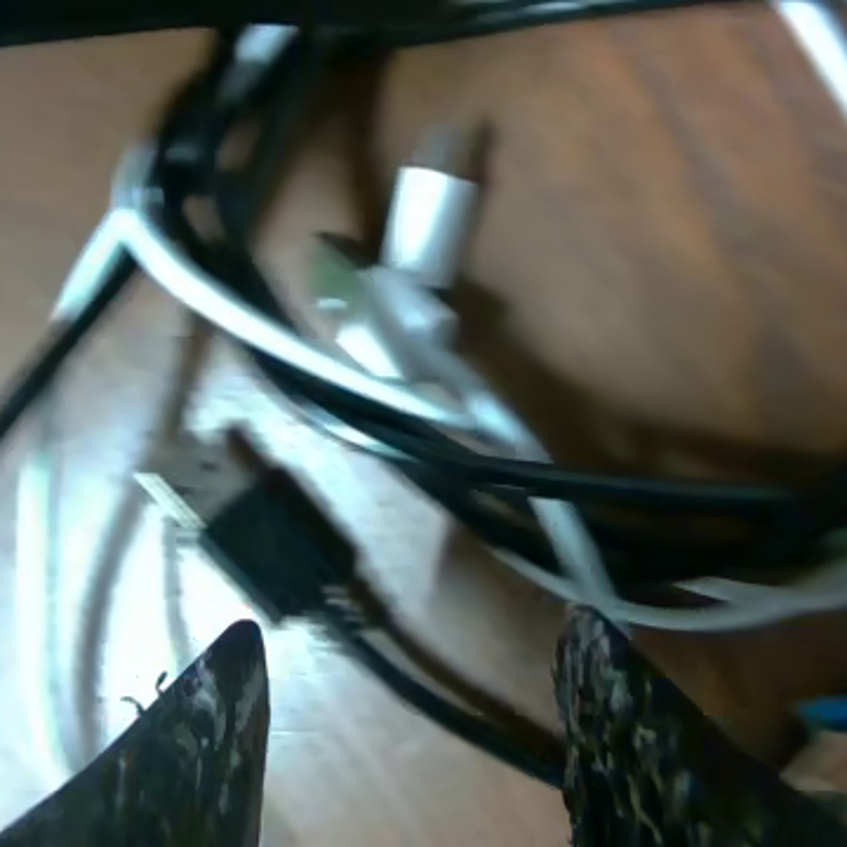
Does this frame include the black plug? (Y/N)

Y

